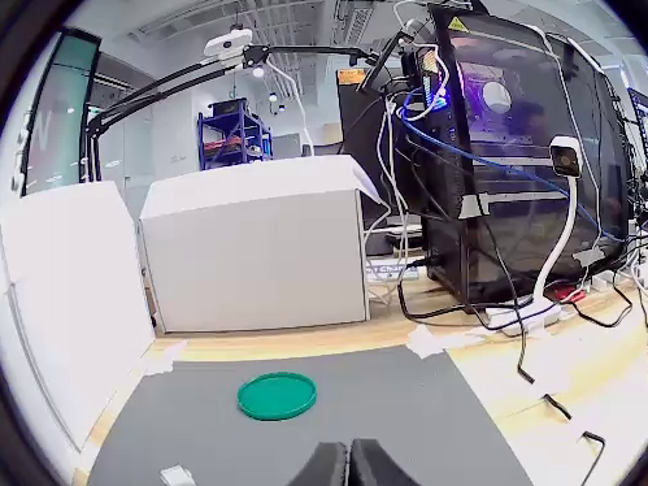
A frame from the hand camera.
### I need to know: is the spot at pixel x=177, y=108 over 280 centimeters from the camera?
Yes

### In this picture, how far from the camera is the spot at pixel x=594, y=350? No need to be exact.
About 30 centimeters

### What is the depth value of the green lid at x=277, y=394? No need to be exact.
About 36 centimeters

